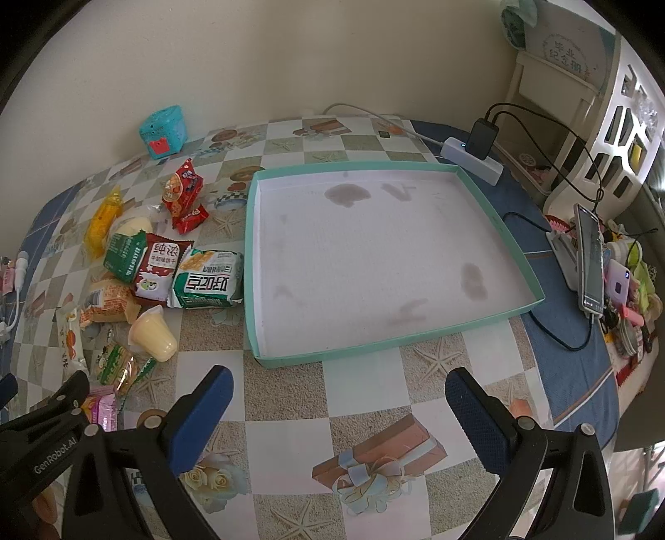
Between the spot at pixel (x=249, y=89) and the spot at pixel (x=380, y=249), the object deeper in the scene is the spot at pixel (x=249, y=89).
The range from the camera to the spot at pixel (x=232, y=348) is 205 millimeters.
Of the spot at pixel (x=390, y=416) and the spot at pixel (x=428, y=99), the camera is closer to the spot at pixel (x=390, y=416).
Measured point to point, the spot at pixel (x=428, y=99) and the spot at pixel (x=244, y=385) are 625 millimeters apart.
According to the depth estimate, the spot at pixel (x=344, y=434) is 174 millimeters from the camera.
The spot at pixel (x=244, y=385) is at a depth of 190 millimeters.
